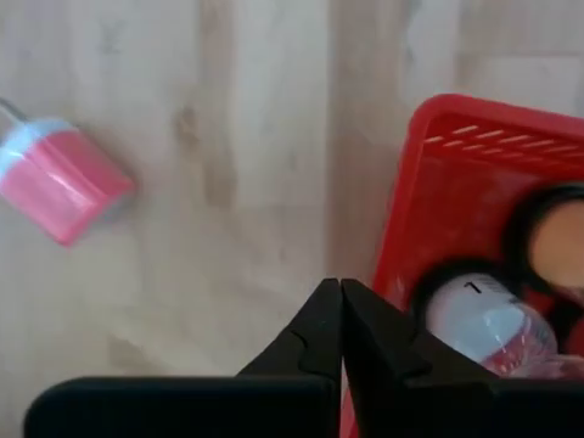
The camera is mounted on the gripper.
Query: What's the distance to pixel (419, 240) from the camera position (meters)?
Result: The depth is 0.149 m.
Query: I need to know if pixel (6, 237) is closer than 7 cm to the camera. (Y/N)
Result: N
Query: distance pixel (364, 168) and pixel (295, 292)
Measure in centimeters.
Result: It's about 5.7 cm.
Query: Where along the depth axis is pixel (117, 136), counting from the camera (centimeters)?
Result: Maybe 14.6 cm.
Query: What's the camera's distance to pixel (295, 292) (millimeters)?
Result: 160 mm or so.
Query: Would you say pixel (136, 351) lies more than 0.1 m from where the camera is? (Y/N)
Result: Y
